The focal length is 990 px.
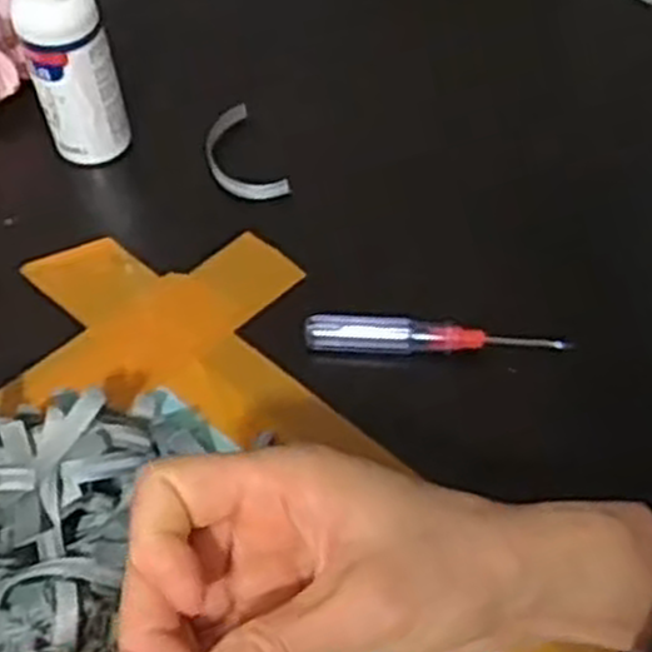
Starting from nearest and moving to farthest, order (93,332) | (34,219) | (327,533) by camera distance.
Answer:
(327,533) < (93,332) < (34,219)

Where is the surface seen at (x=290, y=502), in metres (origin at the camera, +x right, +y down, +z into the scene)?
(-0.010, 0.053, 0.299)

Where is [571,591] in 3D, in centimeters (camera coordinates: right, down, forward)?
(8.1, 8.8, 32.1)

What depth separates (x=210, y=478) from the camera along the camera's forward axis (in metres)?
0.30

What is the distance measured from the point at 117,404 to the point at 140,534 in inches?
6.75

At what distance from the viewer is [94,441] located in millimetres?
399

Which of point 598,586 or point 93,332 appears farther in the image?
point 93,332

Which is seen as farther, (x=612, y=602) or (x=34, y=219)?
(x=34, y=219)

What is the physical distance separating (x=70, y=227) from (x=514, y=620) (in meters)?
0.38

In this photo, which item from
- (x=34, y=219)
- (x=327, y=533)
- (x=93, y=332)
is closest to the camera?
(x=327, y=533)

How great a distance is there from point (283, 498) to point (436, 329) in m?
0.17

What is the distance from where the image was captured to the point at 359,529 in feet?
0.97

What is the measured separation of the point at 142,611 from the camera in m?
0.29

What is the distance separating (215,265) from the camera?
497 millimetres

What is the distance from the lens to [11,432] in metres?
0.40

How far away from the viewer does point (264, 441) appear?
1.433ft

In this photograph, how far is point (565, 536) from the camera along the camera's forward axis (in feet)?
1.05

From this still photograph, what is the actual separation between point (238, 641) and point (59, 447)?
0.14 metres

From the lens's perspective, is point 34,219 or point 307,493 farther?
point 34,219

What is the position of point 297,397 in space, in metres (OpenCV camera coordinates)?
(-0.012, 0.032, 0.445)

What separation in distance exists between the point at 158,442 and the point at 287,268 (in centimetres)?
11.9

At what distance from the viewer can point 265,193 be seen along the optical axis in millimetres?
529

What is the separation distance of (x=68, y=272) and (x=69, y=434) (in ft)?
0.40
